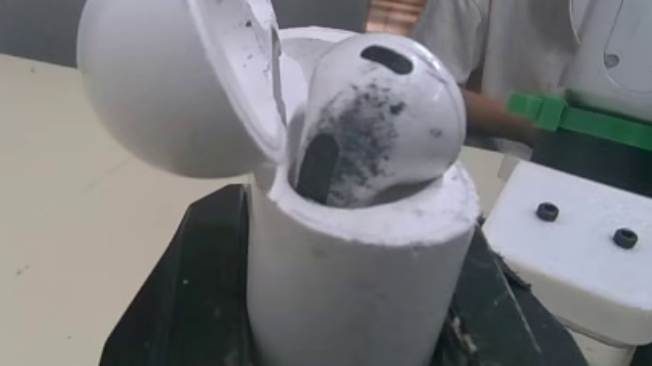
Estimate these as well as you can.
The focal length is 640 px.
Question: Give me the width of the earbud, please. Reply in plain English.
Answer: Somewhere near 1.5 cm.

